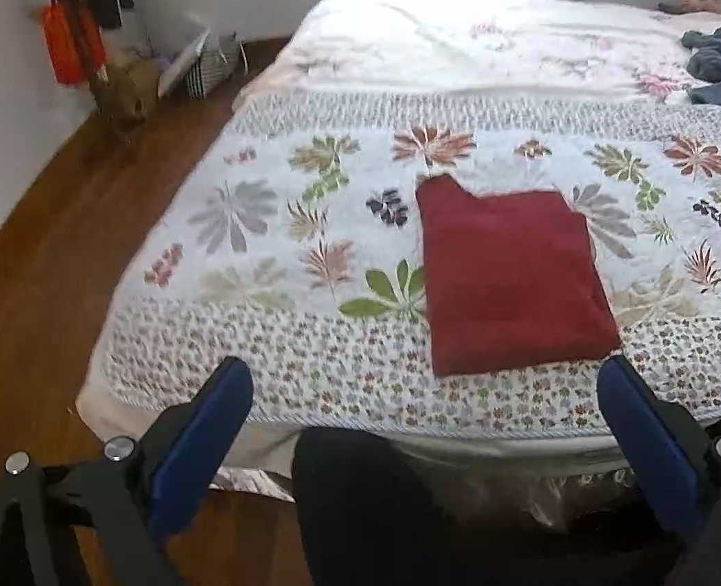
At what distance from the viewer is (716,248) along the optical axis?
53.1cm

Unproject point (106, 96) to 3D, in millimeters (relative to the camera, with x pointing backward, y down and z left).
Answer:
(-1817, -981, 1417)

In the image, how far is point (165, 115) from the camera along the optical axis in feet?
7.203

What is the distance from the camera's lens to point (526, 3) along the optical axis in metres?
1.287

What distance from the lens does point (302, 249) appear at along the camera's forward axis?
25.50 inches

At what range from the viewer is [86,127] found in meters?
2.002

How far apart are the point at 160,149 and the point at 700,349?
2.324 metres

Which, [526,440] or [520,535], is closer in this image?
[526,440]

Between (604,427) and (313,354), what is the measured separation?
1.202 feet

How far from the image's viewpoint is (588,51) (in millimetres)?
1029

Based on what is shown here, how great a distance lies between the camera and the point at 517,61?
1.022 m

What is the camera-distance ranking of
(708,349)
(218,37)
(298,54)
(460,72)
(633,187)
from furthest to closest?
1. (218,37)
2. (298,54)
3. (460,72)
4. (633,187)
5. (708,349)

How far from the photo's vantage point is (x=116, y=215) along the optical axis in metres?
1.720

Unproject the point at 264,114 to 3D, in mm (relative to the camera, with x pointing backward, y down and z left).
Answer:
(-961, -427, 247)

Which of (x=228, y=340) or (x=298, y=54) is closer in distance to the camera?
(x=228, y=340)

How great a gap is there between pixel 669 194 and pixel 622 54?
28.39 inches

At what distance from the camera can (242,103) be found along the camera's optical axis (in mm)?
1048

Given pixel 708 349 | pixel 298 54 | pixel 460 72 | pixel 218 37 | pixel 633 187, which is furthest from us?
pixel 218 37

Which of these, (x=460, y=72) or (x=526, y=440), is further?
(x=460, y=72)

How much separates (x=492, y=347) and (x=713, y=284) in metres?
0.396

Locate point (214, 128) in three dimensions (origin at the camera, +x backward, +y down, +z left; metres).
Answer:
(-2.016, -0.826, 0.786)

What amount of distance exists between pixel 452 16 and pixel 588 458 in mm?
1440

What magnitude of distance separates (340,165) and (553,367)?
52.3cm
